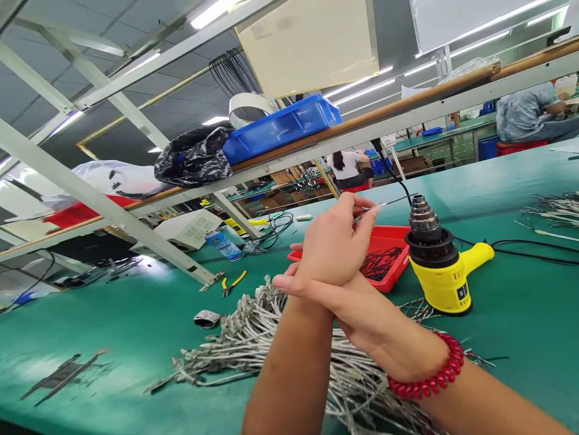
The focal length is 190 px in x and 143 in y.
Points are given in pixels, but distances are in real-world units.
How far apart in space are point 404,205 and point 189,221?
63.69 inches

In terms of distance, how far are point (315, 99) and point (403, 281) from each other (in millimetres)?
509

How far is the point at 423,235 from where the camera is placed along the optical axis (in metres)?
0.21

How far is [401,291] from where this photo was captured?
37.4 centimetres

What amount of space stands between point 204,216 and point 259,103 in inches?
57.77

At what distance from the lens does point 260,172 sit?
0.47 metres

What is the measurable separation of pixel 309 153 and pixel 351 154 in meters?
2.55

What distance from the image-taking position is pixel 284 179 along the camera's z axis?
150.15 inches

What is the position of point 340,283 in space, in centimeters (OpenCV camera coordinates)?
(4.5, 7.7, 16.1)

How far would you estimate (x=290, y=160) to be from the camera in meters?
0.42

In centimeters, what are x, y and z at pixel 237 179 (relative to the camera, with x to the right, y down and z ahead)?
(-11.7, -12.3, 50.4)

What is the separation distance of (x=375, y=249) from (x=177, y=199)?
0.60m

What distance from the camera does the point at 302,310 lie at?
16.5 centimetres

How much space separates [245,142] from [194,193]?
26.2cm

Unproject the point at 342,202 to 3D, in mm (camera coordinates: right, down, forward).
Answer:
(52, -19, 179)

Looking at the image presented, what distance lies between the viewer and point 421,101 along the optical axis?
257mm

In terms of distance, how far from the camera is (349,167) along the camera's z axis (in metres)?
2.54

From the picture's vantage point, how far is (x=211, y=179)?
410 millimetres
